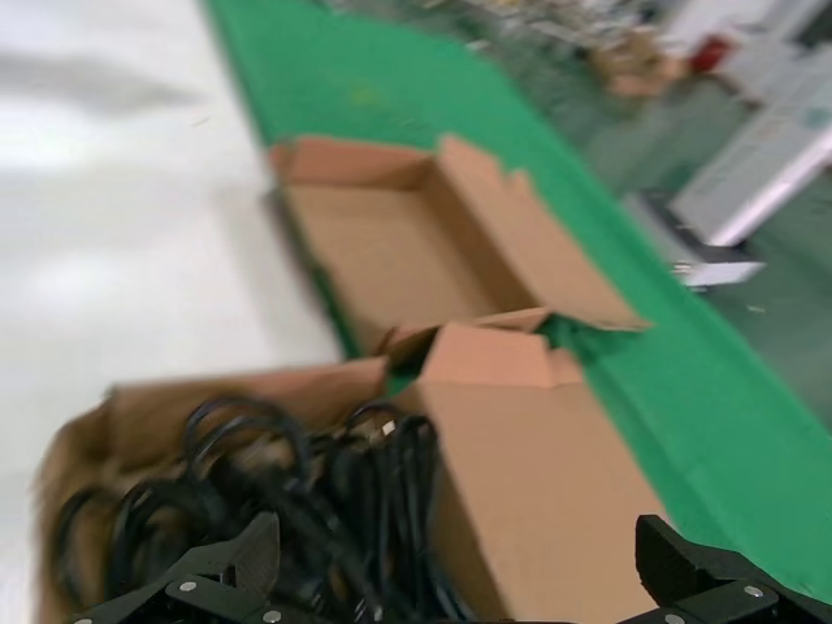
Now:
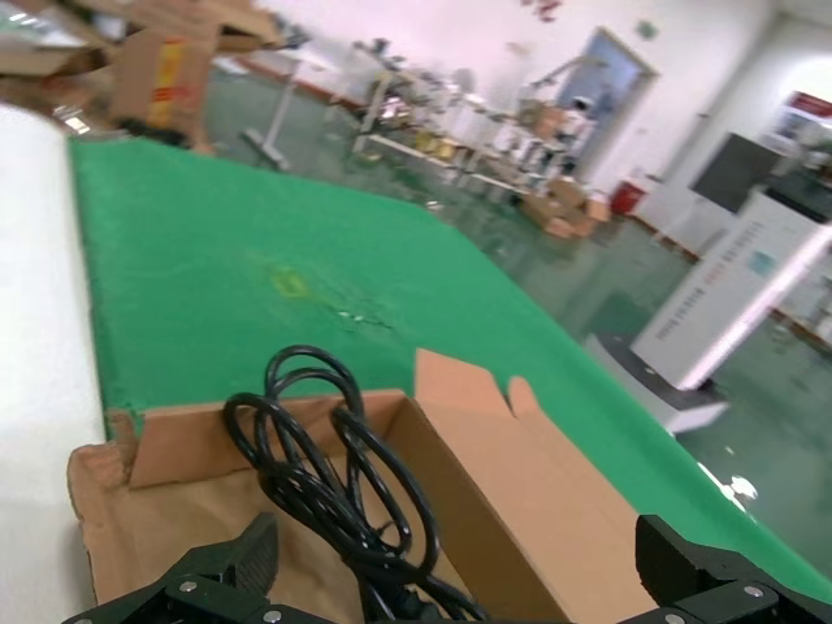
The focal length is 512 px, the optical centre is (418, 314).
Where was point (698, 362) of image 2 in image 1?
[737, 219]
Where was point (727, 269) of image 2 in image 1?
[780, 125]
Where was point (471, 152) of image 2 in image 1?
[533, 0]
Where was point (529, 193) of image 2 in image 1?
[594, 46]
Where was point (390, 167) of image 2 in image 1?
[447, 15]
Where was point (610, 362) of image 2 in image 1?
[647, 216]
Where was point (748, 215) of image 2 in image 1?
[813, 67]
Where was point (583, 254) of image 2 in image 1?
[647, 116]
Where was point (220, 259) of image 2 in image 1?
[312, 75]
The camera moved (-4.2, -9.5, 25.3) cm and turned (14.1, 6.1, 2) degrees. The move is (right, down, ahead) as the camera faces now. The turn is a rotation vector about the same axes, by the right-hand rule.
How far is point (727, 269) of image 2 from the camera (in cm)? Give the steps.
In image 1: (780, 125)
Lens distortion: small
Corrected for the turn = (780, 125) rotated by (-14.1, -6.1, -2) degrees = (683, 256)
Shift in x = 683 - 727 = -44 px
Pixels from centre = 683 - 418 = 265 px
Depth = (focal length · move right - pixels from centre · move ahead) / shift = (512 · (-4.2) - 265 · 25.3) / (-44) = (-2150.4 - 6704.5) / (-44) = -8854.9 / (-44) = 201.2 cm
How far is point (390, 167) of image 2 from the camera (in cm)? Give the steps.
In image 1: (447, 15)
Lens distortion: small
Corrected for the turn = (447, 15) rotated by (-14.1, -6.1, -2) degrees = (385, 166)
Shift in x = 385 - 390 = -5 px, too small to triangulate
Depth by eye ≈ 427.4 cm
